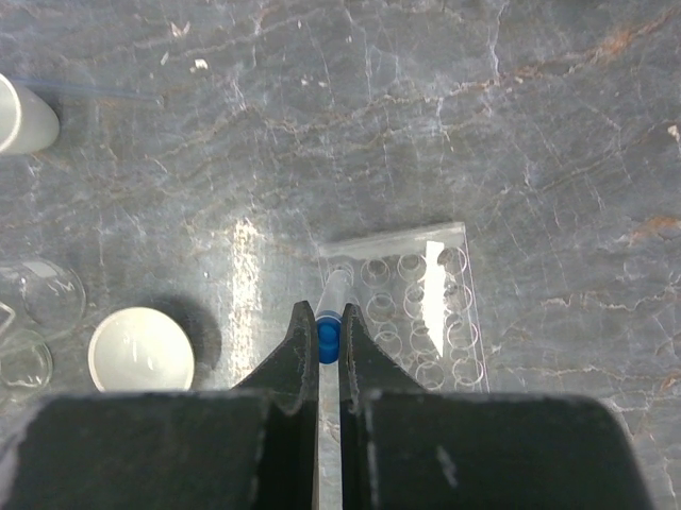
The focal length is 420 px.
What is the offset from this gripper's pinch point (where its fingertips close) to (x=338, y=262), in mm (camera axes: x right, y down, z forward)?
(2, -17, 97)

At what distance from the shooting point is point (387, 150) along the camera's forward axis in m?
0.238

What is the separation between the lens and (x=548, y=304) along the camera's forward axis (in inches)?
9.20

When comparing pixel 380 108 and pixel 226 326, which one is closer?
pixel 380 108

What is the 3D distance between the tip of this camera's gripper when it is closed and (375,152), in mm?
122

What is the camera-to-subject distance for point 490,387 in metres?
0.241

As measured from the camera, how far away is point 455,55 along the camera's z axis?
229 millimetres

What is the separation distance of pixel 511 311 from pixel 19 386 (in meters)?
0.322

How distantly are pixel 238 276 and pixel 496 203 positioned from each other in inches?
6.17

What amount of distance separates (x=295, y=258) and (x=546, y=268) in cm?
14.4

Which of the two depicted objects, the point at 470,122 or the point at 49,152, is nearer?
the point at 470,122

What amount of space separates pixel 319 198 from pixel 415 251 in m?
0.064

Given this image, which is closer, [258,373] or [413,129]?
[258,373]

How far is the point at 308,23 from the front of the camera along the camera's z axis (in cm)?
23.7

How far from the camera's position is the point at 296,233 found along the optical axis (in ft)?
0.812

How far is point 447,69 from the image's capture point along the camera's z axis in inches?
9.07

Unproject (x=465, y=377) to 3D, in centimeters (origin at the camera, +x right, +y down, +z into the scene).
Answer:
(7.4, 7.1, 24.1)

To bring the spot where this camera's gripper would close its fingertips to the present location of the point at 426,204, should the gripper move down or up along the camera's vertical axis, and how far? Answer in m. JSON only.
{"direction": "up", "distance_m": 0.050}

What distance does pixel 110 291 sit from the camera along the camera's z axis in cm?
26.5

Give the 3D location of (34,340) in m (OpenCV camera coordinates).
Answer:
(-0.202, 0.056, 0.274)

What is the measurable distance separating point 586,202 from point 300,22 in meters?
0.191

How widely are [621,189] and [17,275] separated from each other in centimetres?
37.3

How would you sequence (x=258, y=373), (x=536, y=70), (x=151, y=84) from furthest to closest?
(x=151, y=84)
(x=536, y=70)
(x=258, y=373)

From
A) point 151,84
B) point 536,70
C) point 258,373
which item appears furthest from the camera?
point 151,84

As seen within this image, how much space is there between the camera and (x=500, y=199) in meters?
0.232

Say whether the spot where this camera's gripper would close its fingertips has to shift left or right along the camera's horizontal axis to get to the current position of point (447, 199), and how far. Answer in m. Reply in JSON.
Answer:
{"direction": "right", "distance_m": 0.064}

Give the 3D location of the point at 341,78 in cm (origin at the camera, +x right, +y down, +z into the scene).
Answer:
(0.2, -10.2, 23.8)
